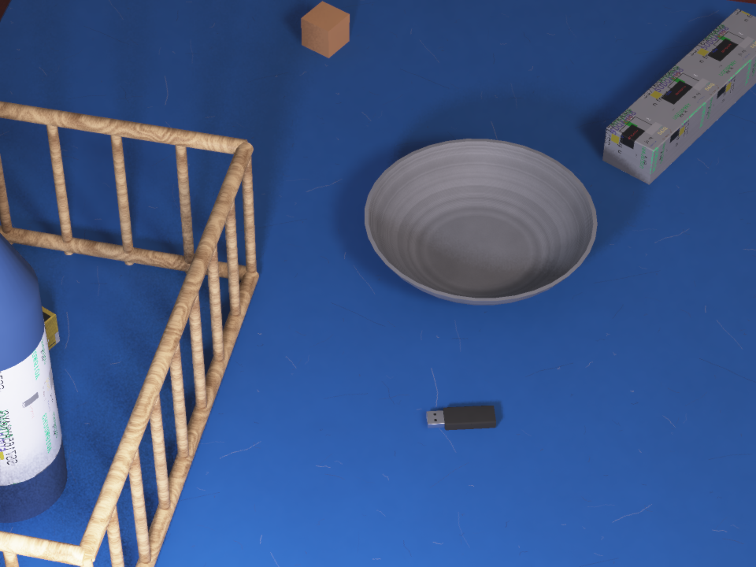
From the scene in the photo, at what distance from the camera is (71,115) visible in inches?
58.16

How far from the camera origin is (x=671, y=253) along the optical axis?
62.44 inches

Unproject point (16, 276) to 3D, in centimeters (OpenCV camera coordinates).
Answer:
(-22.1, -0.4, 127.5)

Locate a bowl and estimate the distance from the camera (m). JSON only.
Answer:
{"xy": [480, 220], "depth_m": 1.603}

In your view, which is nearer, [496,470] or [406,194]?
[496,470]

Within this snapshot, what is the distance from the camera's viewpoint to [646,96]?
1657 millimetres

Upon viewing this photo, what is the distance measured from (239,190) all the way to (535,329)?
26.7 cm

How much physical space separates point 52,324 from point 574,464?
38.6cm

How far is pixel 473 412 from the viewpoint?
4.806ft

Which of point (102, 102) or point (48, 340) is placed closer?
point (48, 340)

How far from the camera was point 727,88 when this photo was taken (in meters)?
1.677

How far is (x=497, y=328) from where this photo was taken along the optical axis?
1530 mm

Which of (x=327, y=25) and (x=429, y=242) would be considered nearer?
(x=429, y=242)

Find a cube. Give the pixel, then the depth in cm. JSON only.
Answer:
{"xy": [325, 29], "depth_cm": 172.3}

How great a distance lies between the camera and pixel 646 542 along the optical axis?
4.581 feet

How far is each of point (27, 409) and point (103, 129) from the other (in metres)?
0.237

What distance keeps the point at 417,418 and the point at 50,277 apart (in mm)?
305

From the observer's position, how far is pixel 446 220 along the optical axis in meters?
1.603

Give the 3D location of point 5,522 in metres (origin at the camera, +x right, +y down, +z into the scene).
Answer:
(-0.250, 0.161, 1.402)
